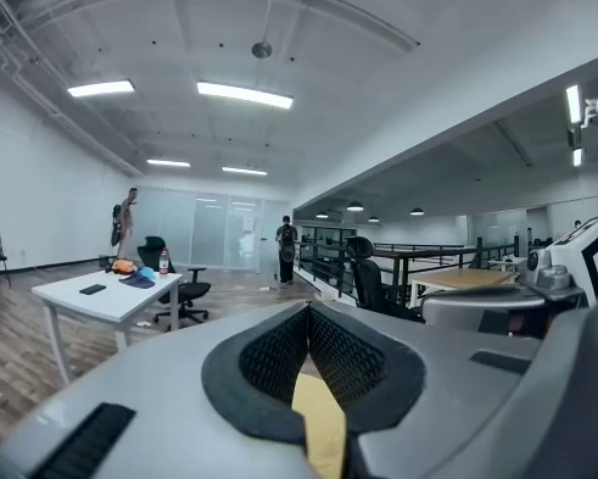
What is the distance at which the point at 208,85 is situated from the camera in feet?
5.243

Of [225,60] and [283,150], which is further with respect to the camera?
[283,150]

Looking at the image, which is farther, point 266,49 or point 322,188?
point 322,188

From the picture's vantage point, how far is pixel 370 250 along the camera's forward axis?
3.732ft

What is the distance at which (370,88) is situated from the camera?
217.3 cm

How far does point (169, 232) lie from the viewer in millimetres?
5044

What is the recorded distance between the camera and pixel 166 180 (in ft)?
16.217

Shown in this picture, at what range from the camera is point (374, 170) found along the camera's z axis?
240.5cm

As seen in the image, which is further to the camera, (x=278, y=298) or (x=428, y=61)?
(x=278, y=298)

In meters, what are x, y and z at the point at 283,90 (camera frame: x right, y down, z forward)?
(-0.308, -2.605, 2.603)

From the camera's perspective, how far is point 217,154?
527.5 cm

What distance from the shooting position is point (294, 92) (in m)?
2.613

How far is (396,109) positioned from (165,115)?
4.795 metres

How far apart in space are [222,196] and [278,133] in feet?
9.044

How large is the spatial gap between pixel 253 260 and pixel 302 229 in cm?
201.4

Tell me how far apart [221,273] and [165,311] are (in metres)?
2.766

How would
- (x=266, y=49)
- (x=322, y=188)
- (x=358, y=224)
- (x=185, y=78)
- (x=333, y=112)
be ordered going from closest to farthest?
1. (x=266, y=49)
2. (x=185, y=78)
3. (x=333, y=112)
4. (x=322, y=188)
5. (x=358, y=224)

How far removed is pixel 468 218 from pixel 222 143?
9.486 metres

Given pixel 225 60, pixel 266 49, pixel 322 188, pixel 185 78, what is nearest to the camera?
pixel 266 49

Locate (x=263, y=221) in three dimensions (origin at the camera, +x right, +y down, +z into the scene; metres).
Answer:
(-1.175, -0.593, 6.018)

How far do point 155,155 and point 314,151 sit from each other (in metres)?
5.118

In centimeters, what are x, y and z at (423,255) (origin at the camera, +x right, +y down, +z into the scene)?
(158.0, 24.4, 209.2)

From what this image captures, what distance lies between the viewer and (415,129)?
1566 millimetres
